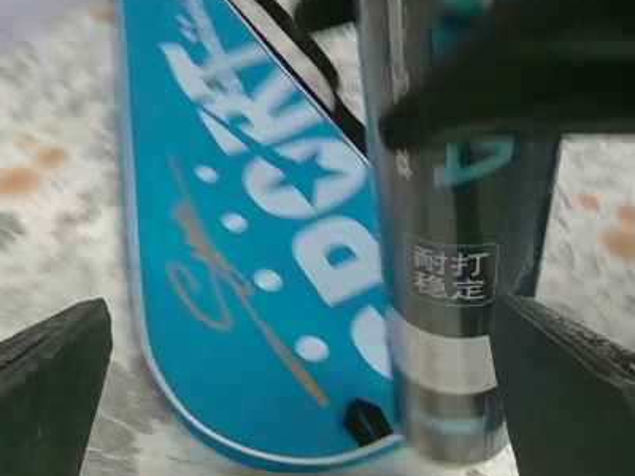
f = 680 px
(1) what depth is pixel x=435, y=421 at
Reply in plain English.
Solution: The distance between the camera and pixel x=435, y=421 comes out to 28.1 cm.
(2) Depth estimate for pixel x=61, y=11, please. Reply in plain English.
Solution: The distance between the camera and pixel x=61, y=11 comes out to 78.5 cm.
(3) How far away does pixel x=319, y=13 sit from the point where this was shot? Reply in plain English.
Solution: Along the camera's viewing axis, pixel x=319, y=13 is 22.0 cm out.
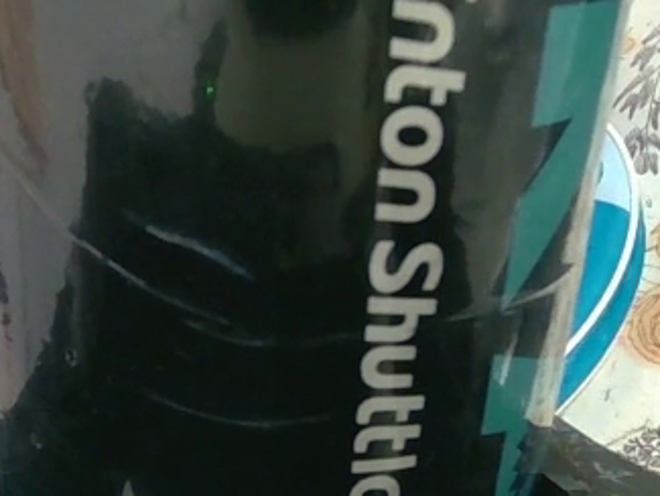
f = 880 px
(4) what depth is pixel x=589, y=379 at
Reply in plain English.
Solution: The distance between the camera and pixel x=589, y=379 comes out to 33.1 cm.
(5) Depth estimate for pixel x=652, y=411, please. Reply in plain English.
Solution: The distance between the camera and pixel x=652, y=411 comes out to 30.9 cm.
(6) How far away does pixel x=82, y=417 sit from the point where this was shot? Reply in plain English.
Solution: Along the camera's viewing axis, pixel x=82, y=417 is 7.1 cm out.
